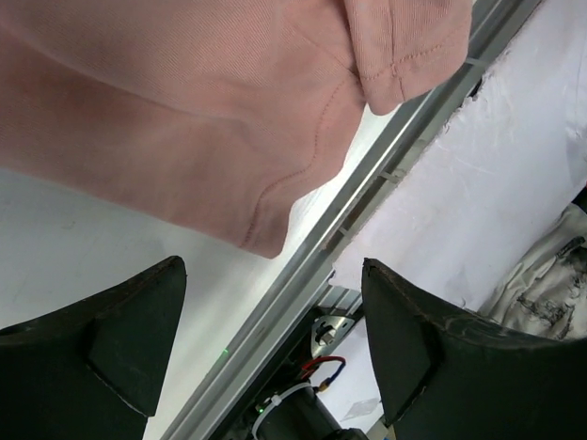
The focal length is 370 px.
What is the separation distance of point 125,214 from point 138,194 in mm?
12

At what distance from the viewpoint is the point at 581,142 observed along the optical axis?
1.710 ft

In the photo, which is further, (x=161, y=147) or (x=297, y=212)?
(x=297, y=212)

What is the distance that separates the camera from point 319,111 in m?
0.171

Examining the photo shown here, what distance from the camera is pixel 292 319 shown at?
28.6 cm

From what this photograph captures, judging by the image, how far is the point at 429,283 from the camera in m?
0.454

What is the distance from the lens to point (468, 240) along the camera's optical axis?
17.80 inches

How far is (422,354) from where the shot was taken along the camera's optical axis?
8.1cm

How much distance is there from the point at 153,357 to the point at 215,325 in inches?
4.67

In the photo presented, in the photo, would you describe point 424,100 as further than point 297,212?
Yes

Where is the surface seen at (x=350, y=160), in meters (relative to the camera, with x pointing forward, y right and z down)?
(0.221, 0.034, -0.036)

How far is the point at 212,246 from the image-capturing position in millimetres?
189

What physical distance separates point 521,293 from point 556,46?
90.3 cm

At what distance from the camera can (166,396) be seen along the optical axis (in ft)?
0.780

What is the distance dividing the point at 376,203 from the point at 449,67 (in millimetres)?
116

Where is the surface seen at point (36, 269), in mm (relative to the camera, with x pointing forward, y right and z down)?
(137, -98, 19)

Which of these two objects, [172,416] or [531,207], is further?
[531,207]

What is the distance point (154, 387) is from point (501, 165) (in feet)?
1.245

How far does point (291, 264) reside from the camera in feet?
0.823

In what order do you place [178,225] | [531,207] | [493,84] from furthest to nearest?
1. [531,207]
2. [493,84]
3. [178,225]

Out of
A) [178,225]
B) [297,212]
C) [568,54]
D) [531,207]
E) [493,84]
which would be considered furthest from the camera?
[531,207]

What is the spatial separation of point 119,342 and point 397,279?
0.081m

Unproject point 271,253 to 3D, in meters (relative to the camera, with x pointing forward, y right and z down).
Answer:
(0.198, -0.012, 0.018)
